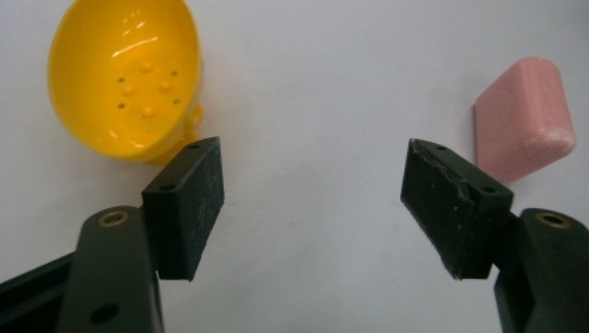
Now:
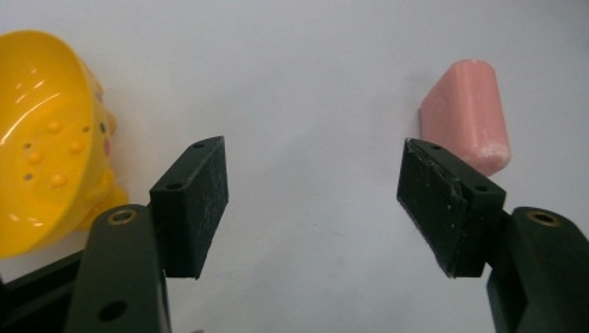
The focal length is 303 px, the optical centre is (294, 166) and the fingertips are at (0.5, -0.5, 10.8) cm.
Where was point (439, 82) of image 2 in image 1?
[500, 78]
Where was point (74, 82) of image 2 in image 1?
[171, 28]
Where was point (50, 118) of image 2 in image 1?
[144, 59]
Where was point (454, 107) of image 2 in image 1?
[519, 97]
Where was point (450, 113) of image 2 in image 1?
[514, 102]
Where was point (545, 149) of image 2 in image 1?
out of view
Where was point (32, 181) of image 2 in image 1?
[125, 109]
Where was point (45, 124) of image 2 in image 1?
[139, 63]
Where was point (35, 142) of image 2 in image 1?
[129, 77]
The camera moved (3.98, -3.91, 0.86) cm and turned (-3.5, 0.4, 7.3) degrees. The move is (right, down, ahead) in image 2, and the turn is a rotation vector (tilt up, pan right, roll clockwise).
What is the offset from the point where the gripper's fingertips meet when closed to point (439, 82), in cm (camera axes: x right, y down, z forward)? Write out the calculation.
Match in image 1: (500, 78)
Lens distortion: small
Without the rotation = (500, 78) rotated by (3.5, -0.4, -7.3) degrees = (487, 32)
Shift in y = 32 - 82 = -50 px
Pixels from centre = 32 - 166 = -134 px
Depth = (focal length × move down - pixels from centre × move ahead) / shift = (303 × (-3.91) - (-134) × 0.86) / (-50) = (-1184.73 - (-115.24)) / (-50) = -1069.49 / (-50) = 21.4 cm
Right of the camera = (x - centre x) × depth / focal length = (439 - 294) × 21.4 / 303 = 10.2 cm
Down from the camera = (y - centre y) × depth / focal length = (82 - 166) × 21.4 / 303 = -5.9 cm
From the fingertips = (right, down, depth) - fingertips = (10.2, -5.9, 21.4) - (0.5, -0.5, 10.8) = (9.7, -5.4, 10.6) cm
Between the fingers? no
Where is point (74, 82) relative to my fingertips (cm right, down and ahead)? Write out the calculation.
Match in image 1: (171, 28)
Lens distortion: small
Without the rotation = (171, 28) rotated by (3.5, -0.4, -7.3) degrees = (147, 22)
Shift in x = 147 - 74 = 73 px
Pixels from centre = 147 - 294 = -147 px
Depth = (focal length × move right - pixels from centre × move ahead) / shift = (303 × 3.98 - (-147) × 0.86) / 73 = (1205.94 - (-126.42)) / 73 = 1332.36 / 73 = 18.3 cm
Right of the camera ≈ -13.5 cm
Down from the camera ≈ -5.2 cm
From the fingertips = (right, down, depth) - fingertips = (-13.5, -5.2, 18.3) - (0.5, -0.5, 10.8) = (-14.0, -4.7, 7.5) cm
Between the fingers? no
